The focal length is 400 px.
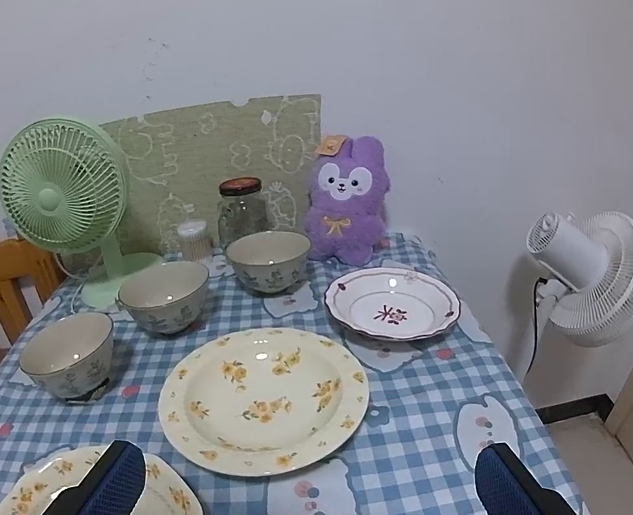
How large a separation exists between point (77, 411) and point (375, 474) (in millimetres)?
340

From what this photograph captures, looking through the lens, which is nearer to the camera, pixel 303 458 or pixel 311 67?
pixel 303 458

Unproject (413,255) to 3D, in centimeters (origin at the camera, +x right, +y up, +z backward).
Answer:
(16.9, 0.7, -69.5)

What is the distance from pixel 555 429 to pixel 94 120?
1.57 m

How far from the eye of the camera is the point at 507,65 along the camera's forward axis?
2.170 feet

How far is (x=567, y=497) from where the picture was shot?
25.4 cm

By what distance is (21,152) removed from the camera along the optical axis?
435mm

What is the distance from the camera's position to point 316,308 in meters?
0.55

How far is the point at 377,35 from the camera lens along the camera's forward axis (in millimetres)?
631

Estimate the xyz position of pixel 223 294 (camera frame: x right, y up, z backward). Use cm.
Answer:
(-14.1, -5.5, -59.9)

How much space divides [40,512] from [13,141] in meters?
0.48

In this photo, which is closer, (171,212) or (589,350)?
(171,212)

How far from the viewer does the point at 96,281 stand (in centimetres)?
63.3

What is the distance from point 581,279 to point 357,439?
0.57 meters

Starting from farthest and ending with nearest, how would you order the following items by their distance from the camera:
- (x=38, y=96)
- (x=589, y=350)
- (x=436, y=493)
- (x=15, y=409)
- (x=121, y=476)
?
(x=589, y=350), (x=38, y=96), (x=15, y=409), (x=436, y=493), (x=121, y=476)

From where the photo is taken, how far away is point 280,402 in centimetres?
38.3

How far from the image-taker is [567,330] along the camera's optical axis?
658 millimetres

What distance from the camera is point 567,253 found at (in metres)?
0.63

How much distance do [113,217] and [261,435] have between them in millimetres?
378

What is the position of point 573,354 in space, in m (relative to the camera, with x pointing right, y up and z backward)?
(0.787, -0.259, -1.014)

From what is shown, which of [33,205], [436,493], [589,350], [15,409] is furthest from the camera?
[589,350]

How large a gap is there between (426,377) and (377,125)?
471 millimetres

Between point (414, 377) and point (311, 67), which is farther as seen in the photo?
point (311, 67)
